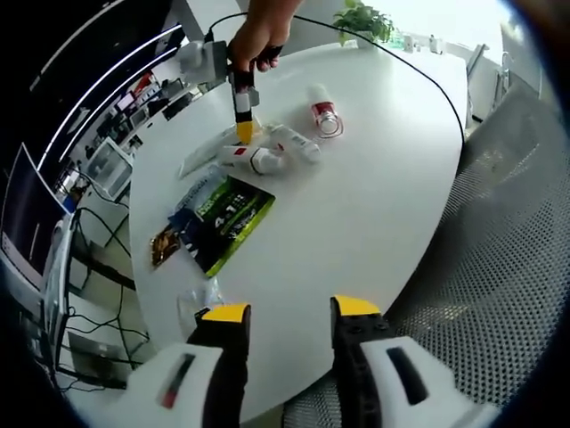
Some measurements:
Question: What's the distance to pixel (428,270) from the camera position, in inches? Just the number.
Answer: 4.9

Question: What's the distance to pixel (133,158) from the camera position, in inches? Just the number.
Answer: 48.9

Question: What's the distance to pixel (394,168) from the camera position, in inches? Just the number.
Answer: 7.5

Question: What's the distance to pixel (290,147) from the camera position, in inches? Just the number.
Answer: 9.1

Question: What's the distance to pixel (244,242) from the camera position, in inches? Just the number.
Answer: 7.6

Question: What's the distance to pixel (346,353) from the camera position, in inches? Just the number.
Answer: 2.4

